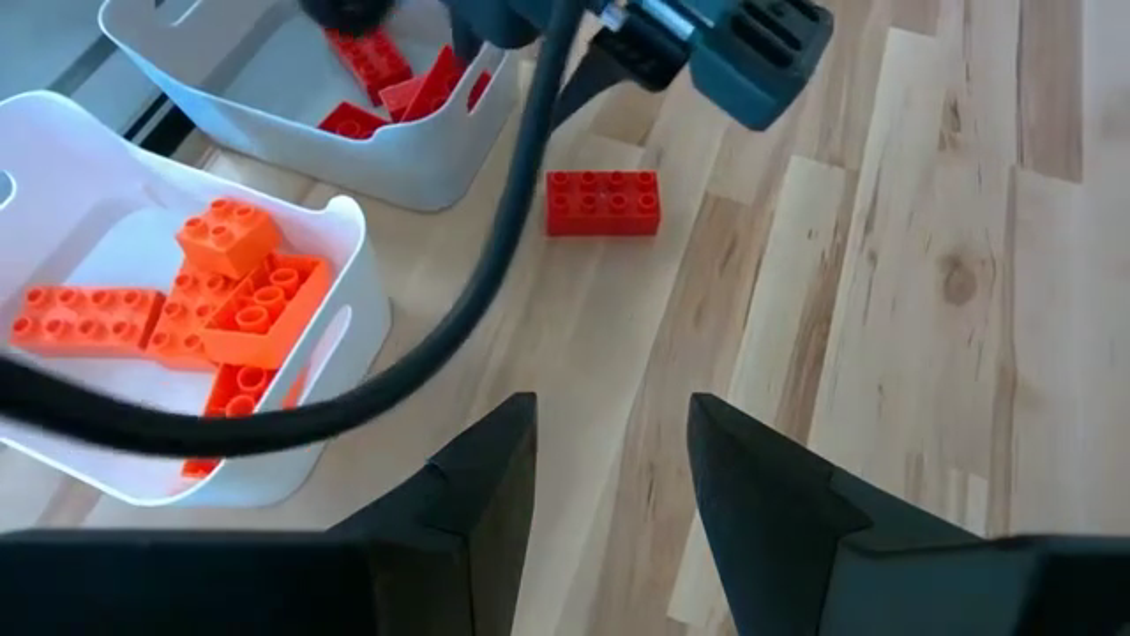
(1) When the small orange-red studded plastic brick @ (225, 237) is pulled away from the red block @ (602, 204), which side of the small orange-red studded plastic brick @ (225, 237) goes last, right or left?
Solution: right
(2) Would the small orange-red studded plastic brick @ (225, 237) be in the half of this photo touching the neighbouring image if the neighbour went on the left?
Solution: yes
